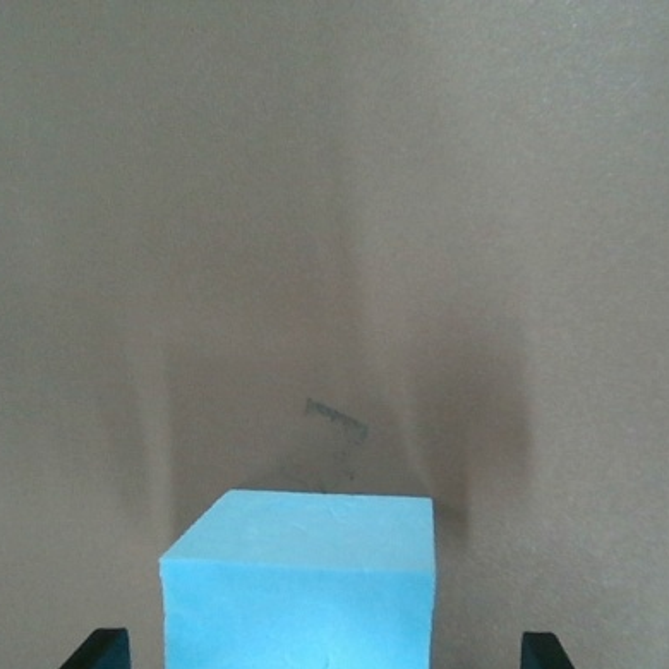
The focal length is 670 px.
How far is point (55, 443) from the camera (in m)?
0.202
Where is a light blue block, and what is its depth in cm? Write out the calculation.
Pixel: (299, 596)
Endpoints: (165, 654), (428, 658)
Size in the image = √((428 - 165)² + (658 - 654)²) = 263 px
True size ≈ 5.5 cm
Depth = focal length · true size / size in the image = 670 · 5.5 / 263 = 14.0 cm
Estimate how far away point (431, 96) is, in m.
0.180
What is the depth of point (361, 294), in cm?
18.9
